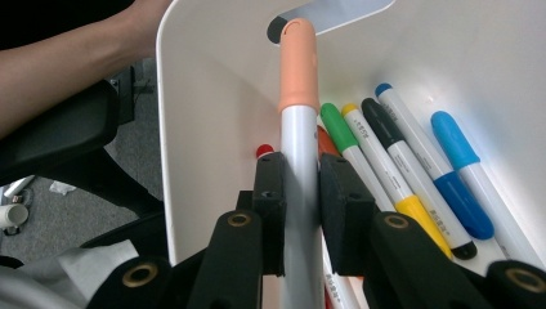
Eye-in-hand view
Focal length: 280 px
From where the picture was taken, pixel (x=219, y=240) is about 0.063 m away.
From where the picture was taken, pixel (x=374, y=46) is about 0.201 m away.
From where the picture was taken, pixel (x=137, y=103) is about 1.237 m away.
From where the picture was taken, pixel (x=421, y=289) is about 0.048 m away.
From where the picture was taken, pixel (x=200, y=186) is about 0.118 m away.
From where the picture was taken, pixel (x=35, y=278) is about 0.356 m away.
